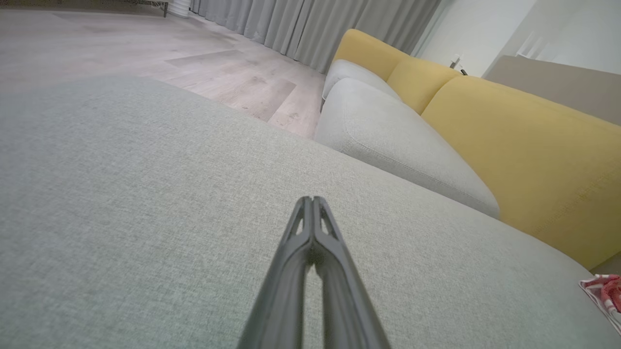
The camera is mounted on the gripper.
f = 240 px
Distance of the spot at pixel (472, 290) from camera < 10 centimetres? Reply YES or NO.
NO.
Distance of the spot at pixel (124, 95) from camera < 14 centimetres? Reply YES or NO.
NO.
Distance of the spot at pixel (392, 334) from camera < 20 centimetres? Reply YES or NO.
YES.
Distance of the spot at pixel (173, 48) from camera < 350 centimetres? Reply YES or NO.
YES.
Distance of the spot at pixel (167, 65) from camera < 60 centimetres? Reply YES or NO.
NO.
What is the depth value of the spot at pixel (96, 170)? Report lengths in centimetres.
17.3 centimetres, roughly.
